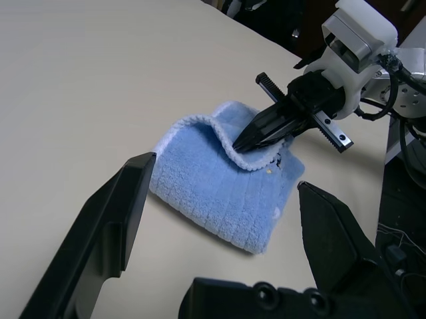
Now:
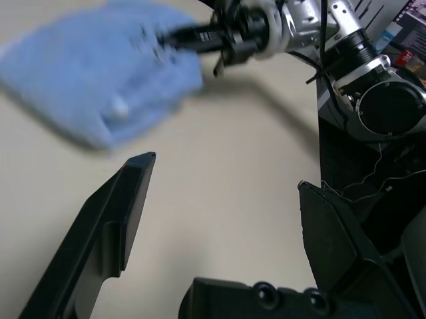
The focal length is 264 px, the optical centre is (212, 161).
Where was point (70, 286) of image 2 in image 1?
on the gripper
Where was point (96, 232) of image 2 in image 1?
on the gripper
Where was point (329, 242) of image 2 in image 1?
on the gripper
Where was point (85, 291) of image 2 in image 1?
on the gripper
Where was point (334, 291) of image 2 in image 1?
on the gripper
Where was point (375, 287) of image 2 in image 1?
on the gripper
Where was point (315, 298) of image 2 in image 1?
on the gripper
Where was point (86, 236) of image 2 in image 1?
on the gripper
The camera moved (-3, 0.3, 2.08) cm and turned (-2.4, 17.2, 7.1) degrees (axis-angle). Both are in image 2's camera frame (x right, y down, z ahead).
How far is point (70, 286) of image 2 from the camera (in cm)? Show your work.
In image 1: it moves with the camera, so can't triangulate
Depth by eye ≈ 5.8 cm
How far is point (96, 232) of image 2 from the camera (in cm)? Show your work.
In image 1: it moves with the camera, so can't triangulate
Depth by eye ≈ 7.2 cm
